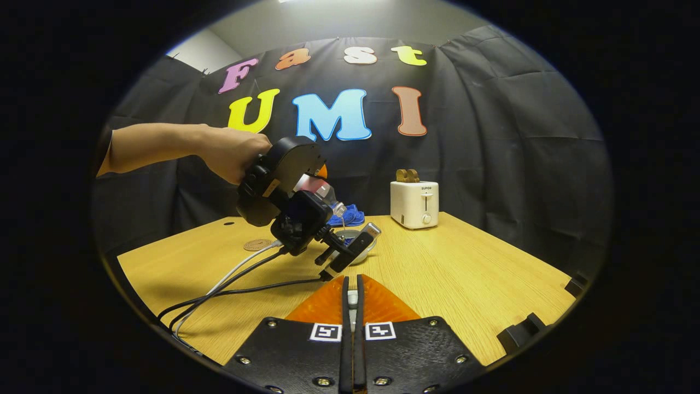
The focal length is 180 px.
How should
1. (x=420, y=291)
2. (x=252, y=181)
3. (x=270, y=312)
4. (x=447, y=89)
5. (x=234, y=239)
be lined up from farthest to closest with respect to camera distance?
1. (x=447, y=89)
2. (x=234, y=239)
3. (x=420, y=291)
4. (x=270, y=312)
5. (x=252, y=181)

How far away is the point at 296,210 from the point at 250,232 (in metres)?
0.510

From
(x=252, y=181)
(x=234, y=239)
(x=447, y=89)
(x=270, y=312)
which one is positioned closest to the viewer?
(x=252, y=181)

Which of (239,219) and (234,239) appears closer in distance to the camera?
(234,239)

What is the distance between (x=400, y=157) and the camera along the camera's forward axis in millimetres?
731

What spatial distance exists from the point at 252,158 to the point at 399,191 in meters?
0.506

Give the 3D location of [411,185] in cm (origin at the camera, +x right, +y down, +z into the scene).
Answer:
(18.6, -5.4, 51.3)

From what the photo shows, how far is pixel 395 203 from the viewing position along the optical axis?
25.36 inches

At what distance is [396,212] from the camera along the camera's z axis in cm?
63.9

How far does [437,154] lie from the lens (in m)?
0.732

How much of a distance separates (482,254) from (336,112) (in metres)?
0.796

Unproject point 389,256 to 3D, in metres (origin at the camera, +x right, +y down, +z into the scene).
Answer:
(0.086, 0.142, 0.369)

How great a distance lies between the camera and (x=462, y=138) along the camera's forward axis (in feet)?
2.163

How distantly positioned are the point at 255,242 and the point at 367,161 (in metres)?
0.561

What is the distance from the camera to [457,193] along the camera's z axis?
713 mm

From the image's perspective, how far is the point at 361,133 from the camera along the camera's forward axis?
0.709 meters

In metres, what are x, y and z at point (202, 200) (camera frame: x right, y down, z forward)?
(-0.811, -0.008, 0.702)

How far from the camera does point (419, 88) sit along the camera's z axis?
67.7 cm

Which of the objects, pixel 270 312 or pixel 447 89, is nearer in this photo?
pixel 270 312

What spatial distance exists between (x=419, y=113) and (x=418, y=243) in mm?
687

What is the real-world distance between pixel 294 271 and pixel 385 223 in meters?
0.412

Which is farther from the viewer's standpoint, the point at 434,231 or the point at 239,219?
the point at 239,219

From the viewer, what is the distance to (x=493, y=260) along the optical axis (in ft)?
0.864
